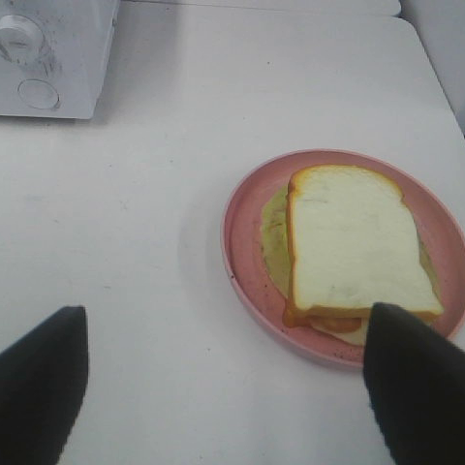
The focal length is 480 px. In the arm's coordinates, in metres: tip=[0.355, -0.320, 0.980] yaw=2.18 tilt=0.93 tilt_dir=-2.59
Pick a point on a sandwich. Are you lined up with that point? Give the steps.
Sandwich: at (349, 243)
Going straight down, the gripper lands at: (190, 457)
Offset right in the image ~ 0.117 m
Offset up in the image ~ 0.144 m
Image right, in the arm's axes = (cos(yaw), sin(yaw)) = (cos(2.18), sin(2.18)) = (-0.572, 0.820)
Image up, in the arm's axes = (-sin(yaw), cos(yaw)) = (-0.820, -0.572)
Move = offset right * image right + offset up * image up = 0.117 * (-0.572, 0.820) + 0.144 * (-0.820, -0.572) = (-0.185, 0.014) m
Target = tip + move = (0.355, -0.320) + (-0.185, 0.014) = (0.170, -0.306) m
Distance to move = sqrt((-0.185)**2 + 0.014**2) = 0.186 m
Lined up (within 0.02 m)? 0.186 >= 0.02, so no
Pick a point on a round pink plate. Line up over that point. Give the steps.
Round pink plate: at (242, 243)
Going straight down, the gripper lands at: (190, 457)
Offset right in the image ~ 0.039 m
Offset up in the image ~ 0.163 m
Image right, in the arm's axes = (cos(yaw), sin(yaw)) = (cos(2.18), sin(2.18)) = (-0.572, 0.820)
Image up, in the arm's axes = (-sin(yaw), cos(yaw)) = (-0.820, -0.572)
Move = offset right * image right + offset up * image up = 0.039 * (-0.572, 0.820) + 0.163 * (-0.820, -0.572) = (-0.156, -0.061) m
Target = tip + move = (0.355, -0.320) + (-0.156, -0.061) = (0.199, -0.381) m
Distance to move = sqrt((-0.156)**2 + (-0.061)**2) = 0.168 m
Already lined up (within 0.02 m)? 0.168 >= 0.02, so no
